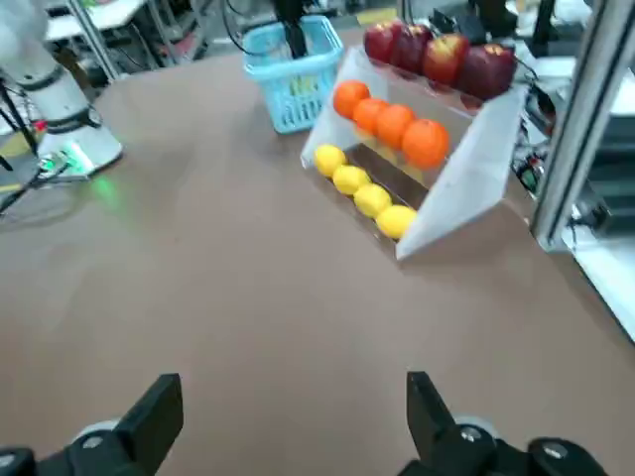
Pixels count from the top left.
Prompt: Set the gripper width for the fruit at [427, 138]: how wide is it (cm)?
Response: 7.2 centimeters.

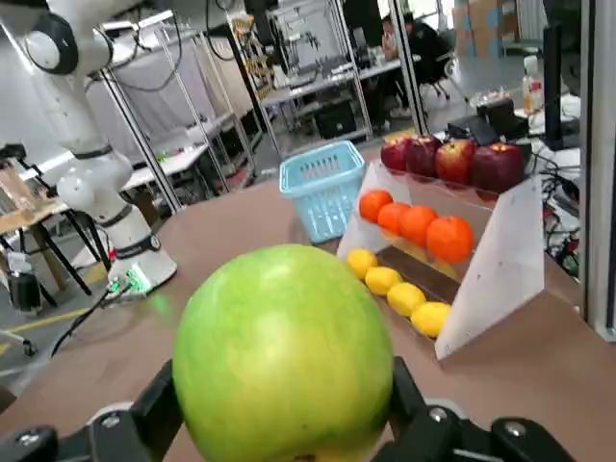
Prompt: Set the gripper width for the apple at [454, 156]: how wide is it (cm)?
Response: 6.2 centimeters.

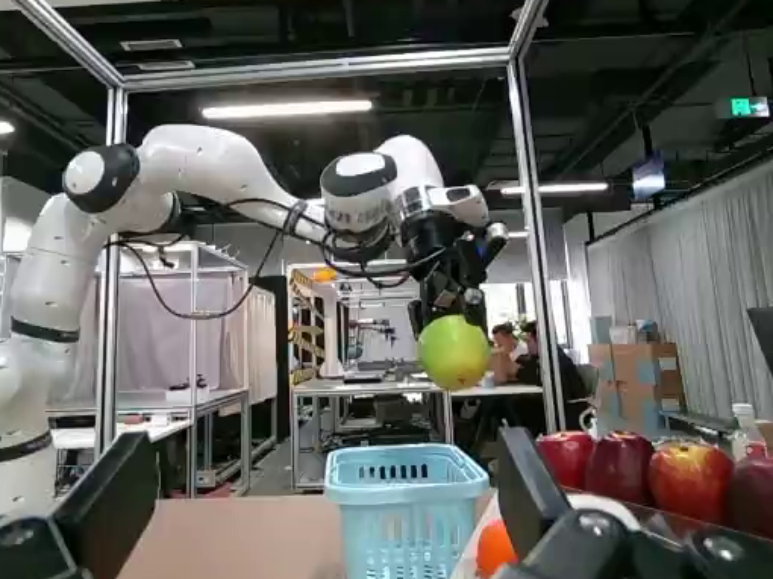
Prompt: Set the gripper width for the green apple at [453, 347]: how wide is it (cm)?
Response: 8.3 centimeters.

